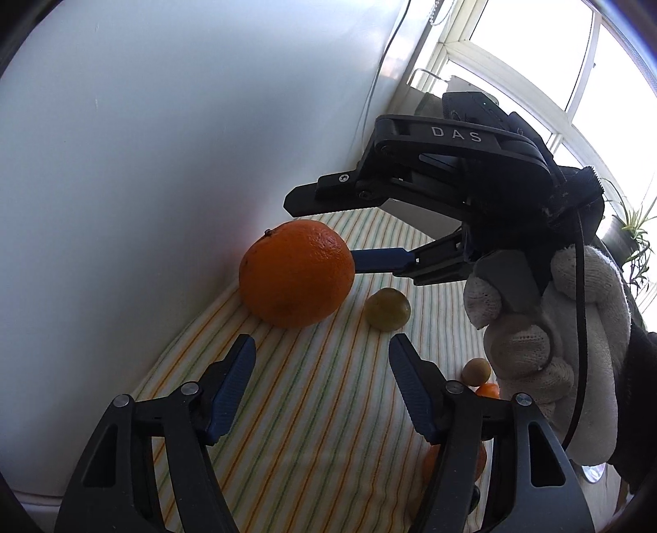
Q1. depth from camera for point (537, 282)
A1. That's 3 inches.

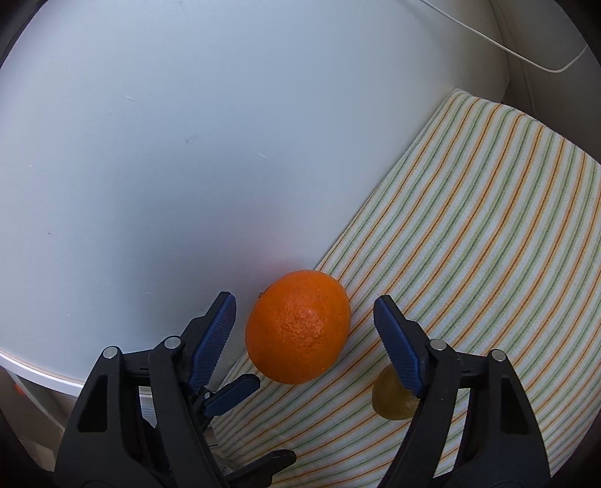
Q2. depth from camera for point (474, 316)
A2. That's 5 inches.

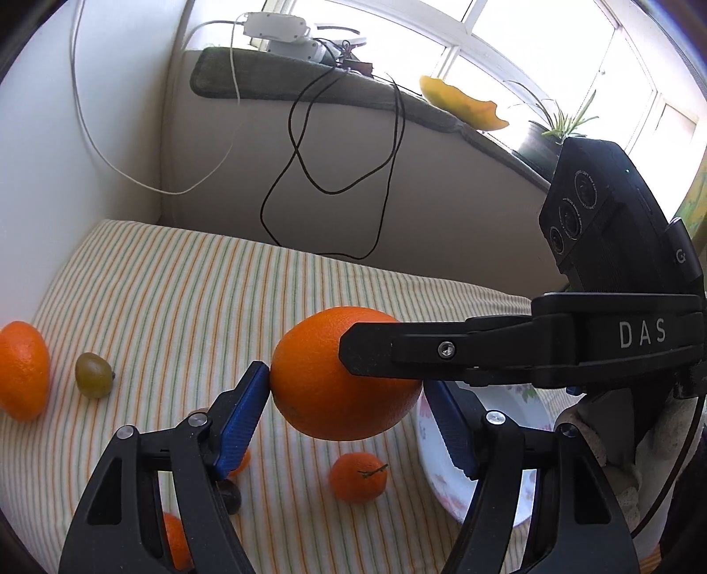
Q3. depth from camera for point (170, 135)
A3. That's 12 inches.

